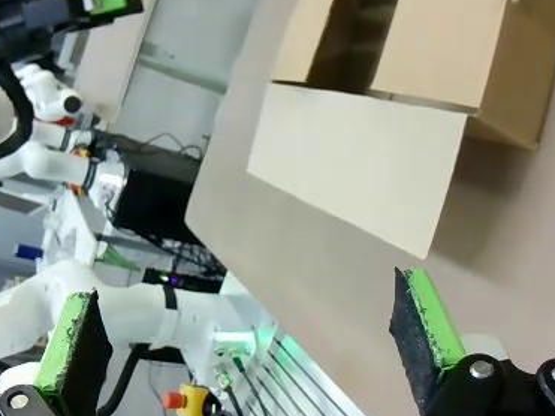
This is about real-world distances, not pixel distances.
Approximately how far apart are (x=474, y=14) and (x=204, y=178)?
0.72 meters

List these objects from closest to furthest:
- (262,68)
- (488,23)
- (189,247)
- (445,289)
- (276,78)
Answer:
(488,23), (445,289), (276,78), (262,68), (189,247)

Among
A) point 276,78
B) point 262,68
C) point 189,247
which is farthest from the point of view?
point 189,247

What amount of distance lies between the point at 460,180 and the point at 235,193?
18.68 inches

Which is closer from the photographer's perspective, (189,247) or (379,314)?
(379,314)

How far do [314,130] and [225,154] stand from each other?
1.436 ft

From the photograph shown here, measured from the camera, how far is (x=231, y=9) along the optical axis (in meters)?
3.21

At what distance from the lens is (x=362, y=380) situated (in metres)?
0.60

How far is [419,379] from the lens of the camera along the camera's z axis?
124 mm

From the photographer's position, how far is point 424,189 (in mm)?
443

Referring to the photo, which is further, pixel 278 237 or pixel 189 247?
pixel 189 247

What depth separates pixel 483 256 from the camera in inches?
19.61

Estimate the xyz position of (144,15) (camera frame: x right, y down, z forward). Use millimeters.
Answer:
(-453, -661, 1761)

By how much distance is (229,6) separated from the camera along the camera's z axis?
3248 millimetres

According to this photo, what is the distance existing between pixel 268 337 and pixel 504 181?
59.9cm

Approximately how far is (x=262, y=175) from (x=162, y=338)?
430 mm

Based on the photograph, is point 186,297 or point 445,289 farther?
point 186,297

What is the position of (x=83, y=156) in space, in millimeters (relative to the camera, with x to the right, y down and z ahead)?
(-774, -201, 2079)

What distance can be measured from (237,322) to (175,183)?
1.09 m

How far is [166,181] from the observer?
198.7 centimetres

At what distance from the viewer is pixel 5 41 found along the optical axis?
52.6cm

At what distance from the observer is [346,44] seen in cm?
72.0

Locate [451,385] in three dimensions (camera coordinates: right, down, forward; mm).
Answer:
(34, 35, 100)
